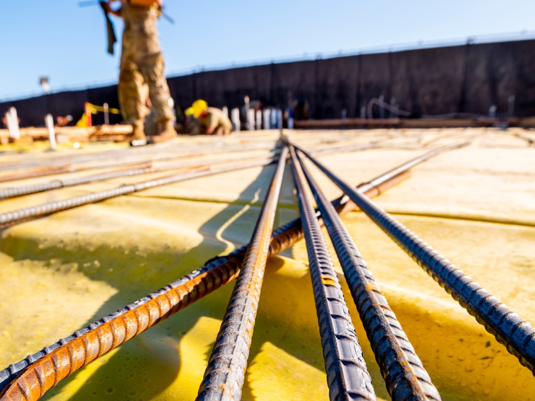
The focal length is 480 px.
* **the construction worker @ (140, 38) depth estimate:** 389.2 cm.
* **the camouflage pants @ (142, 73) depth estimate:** 401.2 cm.
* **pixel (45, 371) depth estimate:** 89.7 cm.
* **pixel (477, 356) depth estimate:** 102.9 cm.
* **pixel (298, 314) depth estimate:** 112.0 cm.
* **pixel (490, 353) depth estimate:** 102.6 cm.
